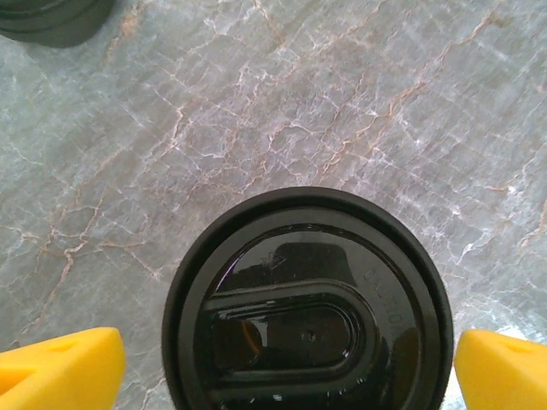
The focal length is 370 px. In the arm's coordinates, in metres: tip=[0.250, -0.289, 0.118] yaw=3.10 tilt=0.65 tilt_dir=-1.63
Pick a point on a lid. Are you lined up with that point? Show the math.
Lid: at (308, 322)
Spot straight below the gripper: (288, 340)
Error right in the picture ≈ 0.006 m
Error up in the picture ≈ 0.005 m
Picture right, in the arm's axes = (cos(yaw), sin(yaw)) = (cos(3.10), sin(3.10)) = (-0.999, 0.042)
Picture up, in the arm's axes = (-sin(yaw), cos(yaw)) = (-0.042, -0.999)
Move = error right * picture right + error up * picture up = 0.006 * (-0.999, 0.042) + 0.005 * (-0.042, -0.999) = (-0.006, -0.005) m
Goal = tip + move = (0.250, -0.289) + (-0.006, -0.005) = (0.244, -0.294) m
Distance to move = sqrt((-0.006)^2 + (-0.005)^2) = 0.008 m
Lined up (within 0.02 m)? 0.008 < 0.02, so yes
